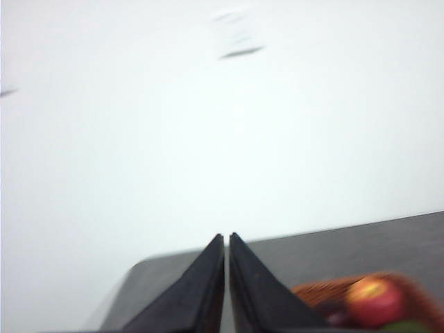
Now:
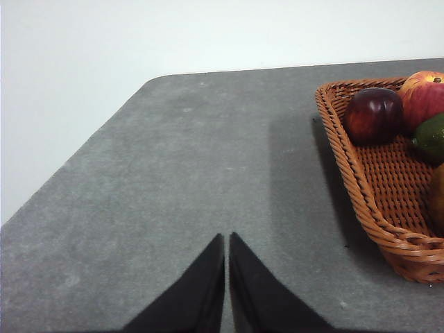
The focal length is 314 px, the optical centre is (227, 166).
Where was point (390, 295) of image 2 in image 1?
out of view
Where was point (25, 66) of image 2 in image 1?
[11, 269]
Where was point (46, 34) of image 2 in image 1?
[35, 239]
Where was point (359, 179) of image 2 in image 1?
out of view
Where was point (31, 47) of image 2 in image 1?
[19, 252]
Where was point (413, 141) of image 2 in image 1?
out of view
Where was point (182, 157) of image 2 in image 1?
out of view
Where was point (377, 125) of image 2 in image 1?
out of view
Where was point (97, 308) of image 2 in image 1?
out of view
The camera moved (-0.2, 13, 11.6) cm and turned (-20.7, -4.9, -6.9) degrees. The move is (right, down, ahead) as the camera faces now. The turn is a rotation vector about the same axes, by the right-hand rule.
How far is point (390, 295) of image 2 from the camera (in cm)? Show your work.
Same point in image 1: out of view, so can't triangulate
Depth by eye: about 22.3 cm
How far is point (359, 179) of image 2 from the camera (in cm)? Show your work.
Same point in image 1: out of view, so can't triangulate
Depth by eye: about 23.7 cm
